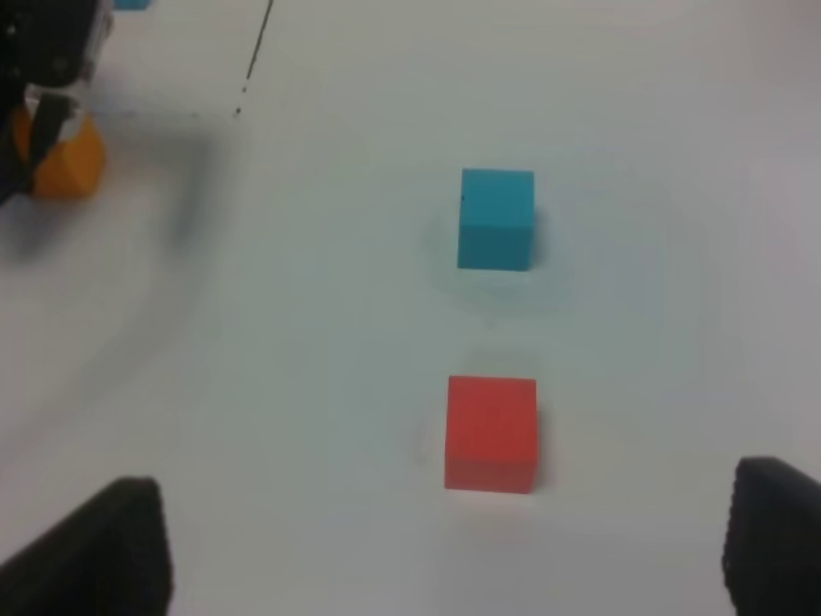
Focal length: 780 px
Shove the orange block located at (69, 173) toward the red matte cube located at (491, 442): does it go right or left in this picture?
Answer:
right
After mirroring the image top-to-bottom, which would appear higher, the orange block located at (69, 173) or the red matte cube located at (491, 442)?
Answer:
the red matte cube
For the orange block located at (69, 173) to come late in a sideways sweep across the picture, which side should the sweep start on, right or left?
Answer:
right
